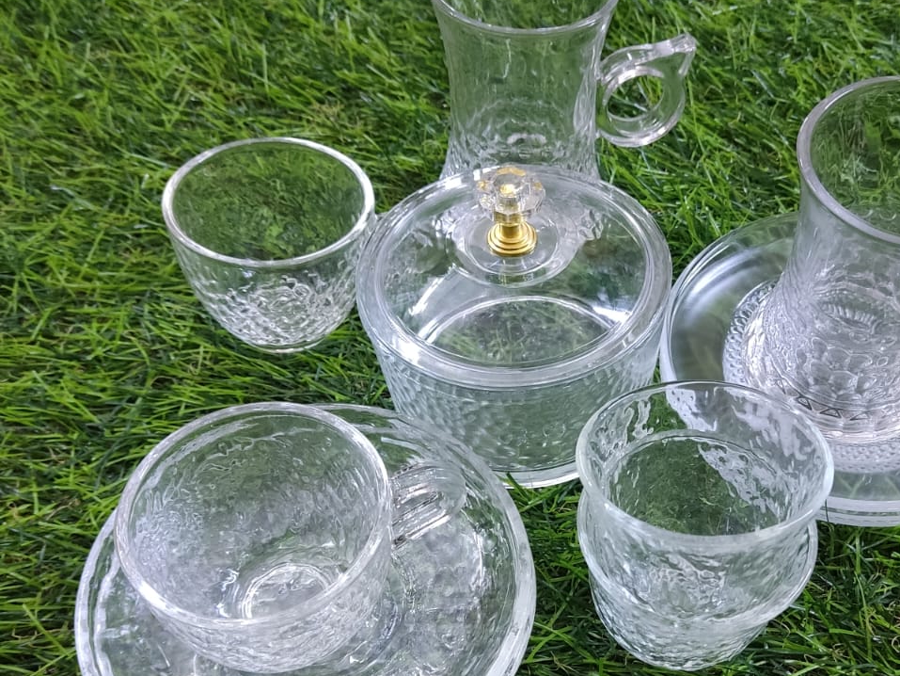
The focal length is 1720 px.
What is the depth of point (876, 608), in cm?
51.3
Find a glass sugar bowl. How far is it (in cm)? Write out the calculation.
Position in the image: (513, 311)
Opposite edges: (387, 380), (658, 230)
Size in pixels = sqrt((658 - 387)^2 + (380 - 230)^2) = 310 px
Actual size: about 9.4 cm
Distance = focal length * actual size / size in pixels = 1720 * 9.4 / 310 = 52.2 cm
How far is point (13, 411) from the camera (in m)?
0.560
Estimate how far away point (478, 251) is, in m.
0.524
